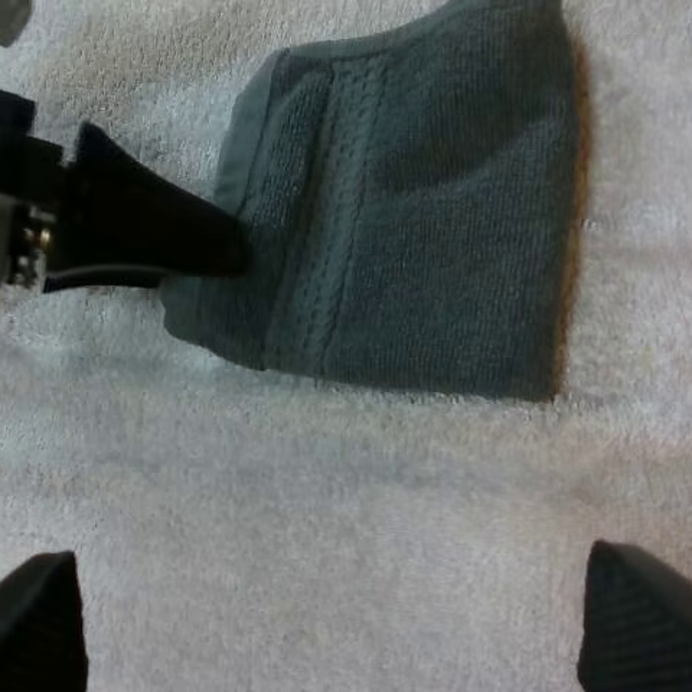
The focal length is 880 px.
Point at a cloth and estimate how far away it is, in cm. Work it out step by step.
Pixel: (395, 169)
Edges: (358, 382), (388, 32)
Size in pixels = √((388 - 358)² + (382 - 32)²) = 351 px
Real size ≈ 15.4 cm
Depth = focal length · real size / size in pixels = 880 · 15.4 / 351 = 38.6 cm
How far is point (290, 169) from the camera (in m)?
0.385
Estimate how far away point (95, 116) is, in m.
0.487
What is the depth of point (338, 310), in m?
0.373
